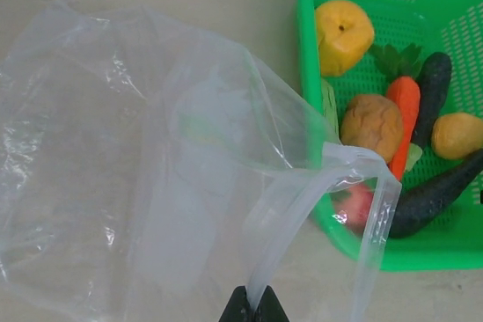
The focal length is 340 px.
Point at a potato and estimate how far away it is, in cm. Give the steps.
Pixel: (372, 123)
Endpoints: (345, 112), (402, 136)
Apparent span = sqrt((402 - 345)^2 + (136 - 112)^2) = 62 px
Physical span: about 6.1 cm
Distance from the camera = focal length * physical span / apparent span = 340 * 6.1 / 62 = 33.5 cm
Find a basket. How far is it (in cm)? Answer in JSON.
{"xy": [466, 16], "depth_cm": 42.6}
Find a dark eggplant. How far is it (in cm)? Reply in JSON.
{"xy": [421, 203], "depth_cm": 33.8}
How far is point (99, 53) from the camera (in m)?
0.361
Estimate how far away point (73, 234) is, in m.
0.313
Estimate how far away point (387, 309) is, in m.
0.362
